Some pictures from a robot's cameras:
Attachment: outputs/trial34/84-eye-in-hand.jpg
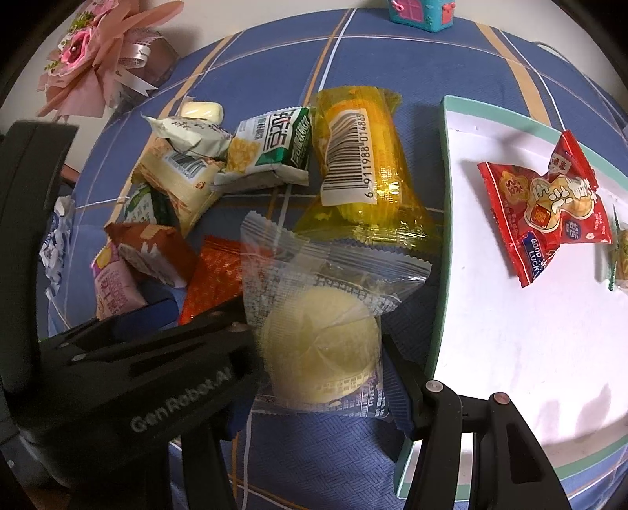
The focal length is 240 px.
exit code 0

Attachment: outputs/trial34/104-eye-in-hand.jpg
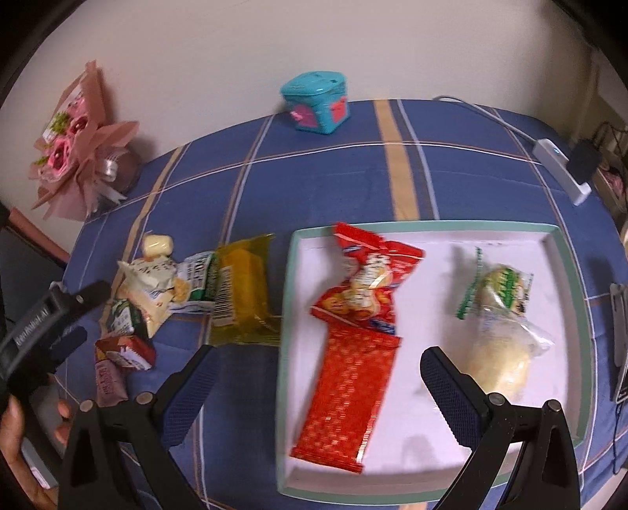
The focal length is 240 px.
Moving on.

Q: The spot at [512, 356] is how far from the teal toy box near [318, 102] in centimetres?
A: It's about 35.4 cm.
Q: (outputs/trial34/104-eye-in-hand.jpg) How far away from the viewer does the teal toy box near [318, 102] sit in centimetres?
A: Somewhere near 26.7 cm.
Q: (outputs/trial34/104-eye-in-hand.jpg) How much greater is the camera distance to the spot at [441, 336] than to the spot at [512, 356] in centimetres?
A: 5.5 cm, approximately.
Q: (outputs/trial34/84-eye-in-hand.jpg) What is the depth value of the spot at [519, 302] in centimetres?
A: Estimated at 10.0 cm.
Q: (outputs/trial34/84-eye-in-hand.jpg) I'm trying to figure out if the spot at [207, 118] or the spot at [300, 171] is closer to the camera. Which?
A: the spot at [300, 171]
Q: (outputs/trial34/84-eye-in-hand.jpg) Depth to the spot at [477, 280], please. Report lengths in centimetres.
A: It's 11.0 cm away.
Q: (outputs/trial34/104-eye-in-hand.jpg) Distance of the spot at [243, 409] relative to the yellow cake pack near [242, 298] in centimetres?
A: Looks like 10.4 cm.
